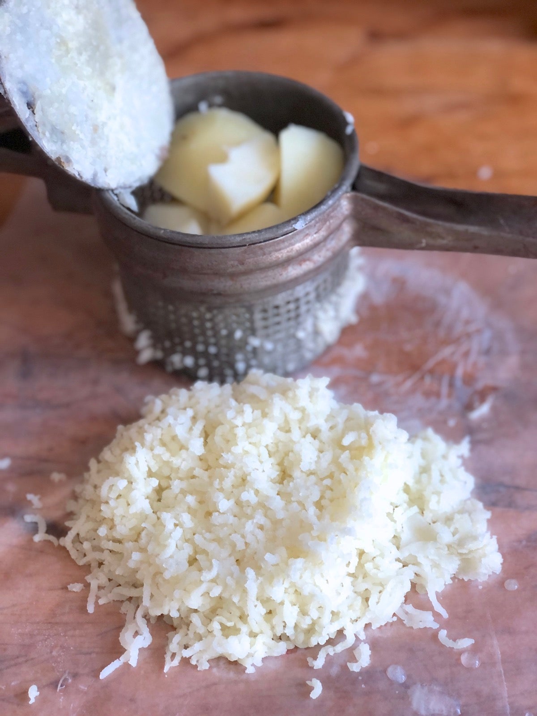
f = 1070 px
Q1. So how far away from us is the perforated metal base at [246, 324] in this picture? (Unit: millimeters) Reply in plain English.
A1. Along the camera's viewing axis, the perforated metal base at [246, 324] is 363 millimeters out.

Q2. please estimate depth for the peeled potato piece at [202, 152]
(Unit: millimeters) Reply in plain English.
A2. Looking through the camera, the peeled potato piece at [202, 152] is about 373 millimeters away.

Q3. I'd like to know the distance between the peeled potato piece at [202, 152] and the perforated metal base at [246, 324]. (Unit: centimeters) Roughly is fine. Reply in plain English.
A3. A straight line from the peeled potato piece at [202, 152] to the perforated metal base at [246, 324] would be 6 centimeters long.

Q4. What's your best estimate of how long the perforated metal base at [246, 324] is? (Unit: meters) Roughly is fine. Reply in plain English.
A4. The object referred to as the perforated metal base at [246, 324] is roughly 0.08 meters long.

